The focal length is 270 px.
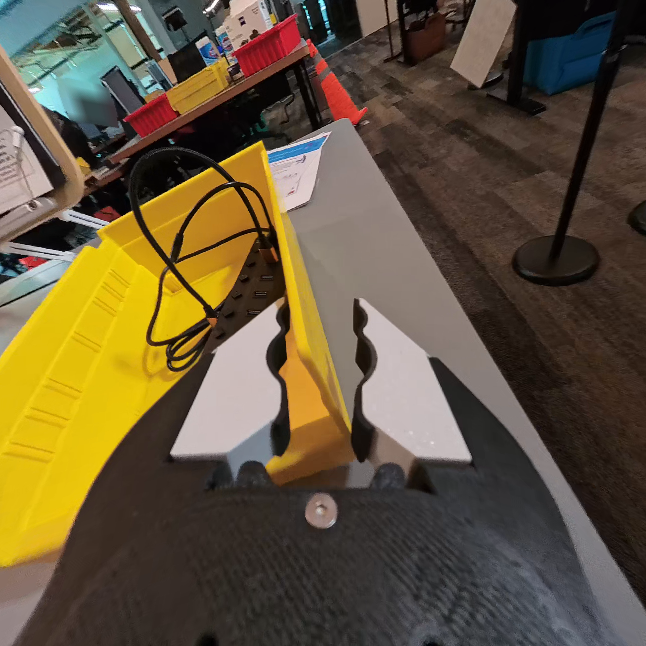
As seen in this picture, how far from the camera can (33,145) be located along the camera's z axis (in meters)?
0.359

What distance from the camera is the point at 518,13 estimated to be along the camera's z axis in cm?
150.2

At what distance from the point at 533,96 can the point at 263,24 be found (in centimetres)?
172.6

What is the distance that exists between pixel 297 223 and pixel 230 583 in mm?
361

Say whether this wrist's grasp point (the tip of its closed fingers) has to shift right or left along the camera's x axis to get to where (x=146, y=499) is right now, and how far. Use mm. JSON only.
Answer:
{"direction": "left", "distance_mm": 36}

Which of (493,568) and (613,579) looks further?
(613,579)

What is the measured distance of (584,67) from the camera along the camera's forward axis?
1.547 metres

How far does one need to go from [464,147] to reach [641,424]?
5.563 feet

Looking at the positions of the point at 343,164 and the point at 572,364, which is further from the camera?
the point at 572,364

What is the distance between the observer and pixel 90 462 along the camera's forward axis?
7.71 inches

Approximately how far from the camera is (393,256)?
0.255 m

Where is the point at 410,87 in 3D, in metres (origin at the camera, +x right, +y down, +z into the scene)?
(0.890, -2.400, 2.763)

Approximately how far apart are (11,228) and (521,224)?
5.028 ft

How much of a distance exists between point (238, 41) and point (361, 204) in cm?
201.4

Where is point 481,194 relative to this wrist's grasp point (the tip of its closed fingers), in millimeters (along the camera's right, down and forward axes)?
(795, -630, 1208)

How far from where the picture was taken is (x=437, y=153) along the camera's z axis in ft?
5.782

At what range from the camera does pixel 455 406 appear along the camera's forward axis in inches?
2.94

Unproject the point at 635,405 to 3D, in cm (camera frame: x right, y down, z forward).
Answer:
(78.0, 20.7, 67.6)

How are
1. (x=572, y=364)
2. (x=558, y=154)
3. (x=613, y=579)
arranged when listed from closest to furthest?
1. (x=613, y=579)
2. (x=572, y=364)
3. (x=558, y=154)

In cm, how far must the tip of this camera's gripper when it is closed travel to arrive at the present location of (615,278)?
120.2

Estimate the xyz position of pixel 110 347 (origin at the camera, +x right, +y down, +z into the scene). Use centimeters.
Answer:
(-19.6, 2.3, 25.0)

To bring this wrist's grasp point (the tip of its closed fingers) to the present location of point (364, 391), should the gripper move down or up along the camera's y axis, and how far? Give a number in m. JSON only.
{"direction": "down", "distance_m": 0.034}

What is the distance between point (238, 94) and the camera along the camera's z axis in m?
1.453

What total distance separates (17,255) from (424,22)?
15.014ft

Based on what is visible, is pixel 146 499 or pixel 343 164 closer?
pixel 146 499

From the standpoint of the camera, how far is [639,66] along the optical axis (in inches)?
60.57

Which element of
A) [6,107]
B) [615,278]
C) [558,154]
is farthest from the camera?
[558,154]
